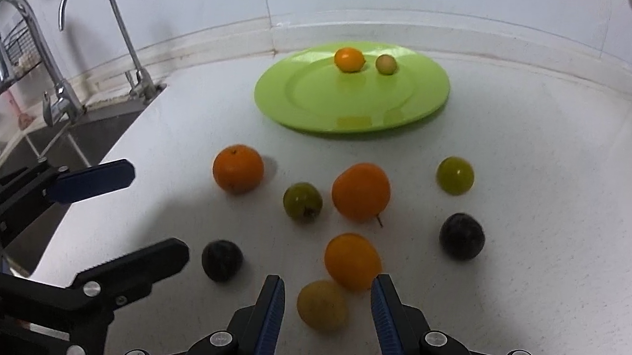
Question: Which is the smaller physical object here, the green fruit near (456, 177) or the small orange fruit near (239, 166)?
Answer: the green fruit

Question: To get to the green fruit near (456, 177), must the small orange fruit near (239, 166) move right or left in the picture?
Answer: right

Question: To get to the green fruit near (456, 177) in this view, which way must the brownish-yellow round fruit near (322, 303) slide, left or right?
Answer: right

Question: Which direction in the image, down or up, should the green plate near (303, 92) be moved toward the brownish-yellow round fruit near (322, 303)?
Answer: down

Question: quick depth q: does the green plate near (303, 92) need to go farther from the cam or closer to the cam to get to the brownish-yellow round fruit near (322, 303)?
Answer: closer

